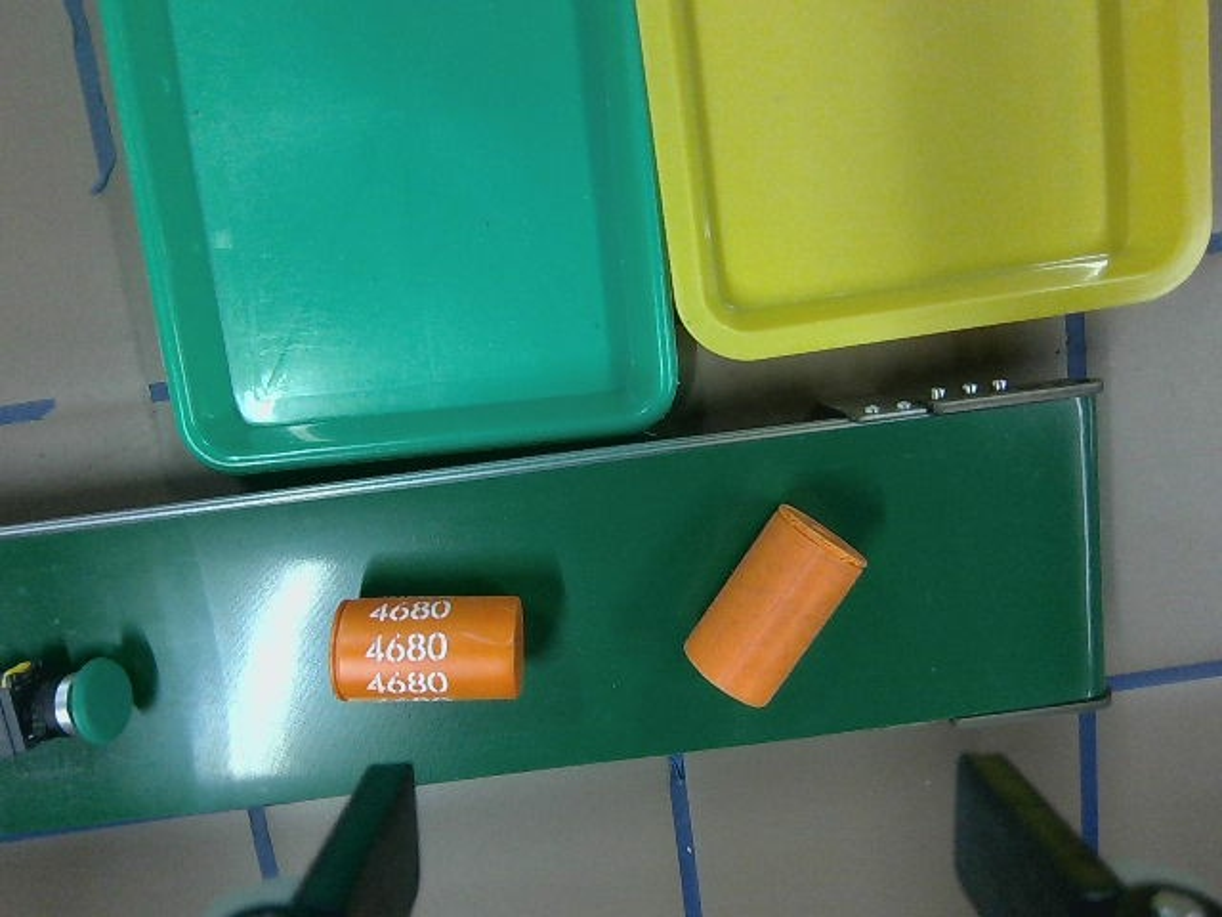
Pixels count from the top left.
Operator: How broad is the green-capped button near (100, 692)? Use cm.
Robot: About 3 cm across.
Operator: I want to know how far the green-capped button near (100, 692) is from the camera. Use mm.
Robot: It's 404 mm away.
